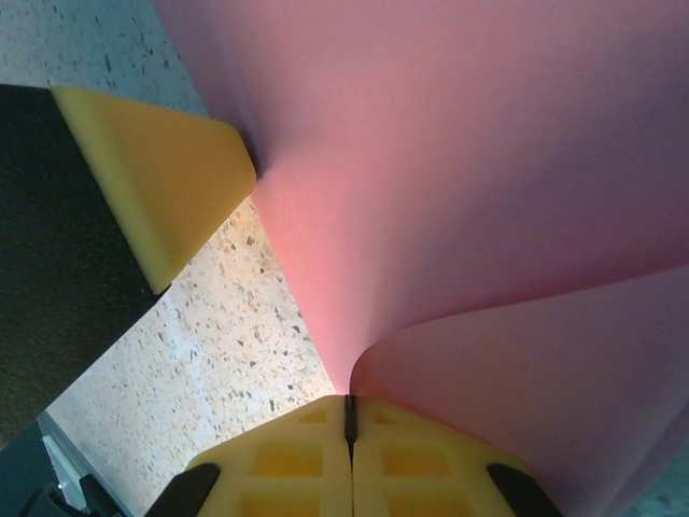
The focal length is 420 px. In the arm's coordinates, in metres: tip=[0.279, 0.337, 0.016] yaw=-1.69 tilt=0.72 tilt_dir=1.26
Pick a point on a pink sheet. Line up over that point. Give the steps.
Pink sheet: pixel (463, 156)
Going straight down, the gripper lands at: (375, 400)
Offset right in the image: about 0.018 m
Offset up in the image: about 0.057 m
Image right, in the arm's axes = (cos(yaw), sin(yaw)) = (cos(-1.69), sin(-1.69)) = (-0.119, -0.993)
Image up, in the arm's axes = (-sin(yaw), cos(yaw)) = (0.993, -0.119)
Move = offset right * image right + offset up * image up = 0.018 * (-0.119, -0.993) + 0.057 * (0.993, -0.119) = (0.054, -0.025) m
Goal = tip + move = (0.279, 0.337) + (0.054, -0.025) = (0.333, 0.312) m
Length of the move = sqrt(0.054^2 + (-0.025)^2) = 0.060 m
Already lined up (within 0.02 m)? 0.060 >= 0.02, so no
